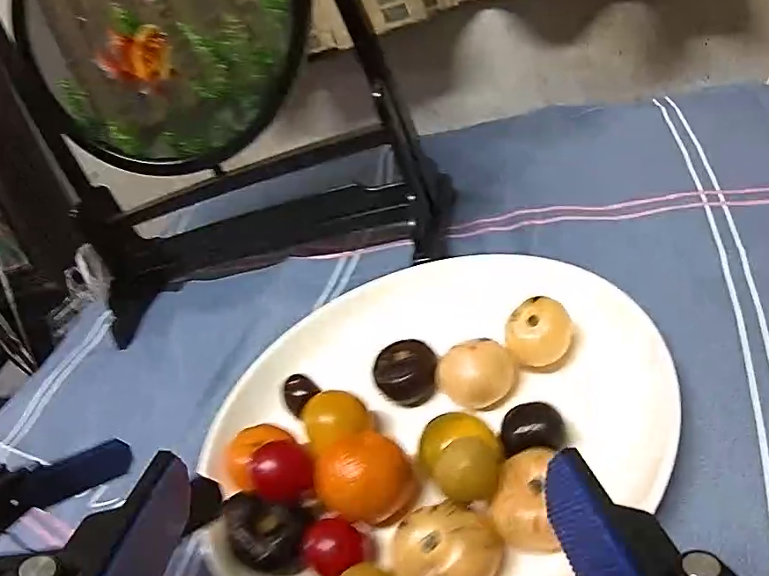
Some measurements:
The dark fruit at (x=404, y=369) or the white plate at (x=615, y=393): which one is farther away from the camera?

The dark fruit

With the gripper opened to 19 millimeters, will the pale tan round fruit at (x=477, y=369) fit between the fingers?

Nope

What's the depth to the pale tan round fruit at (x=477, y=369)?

277 millimeters

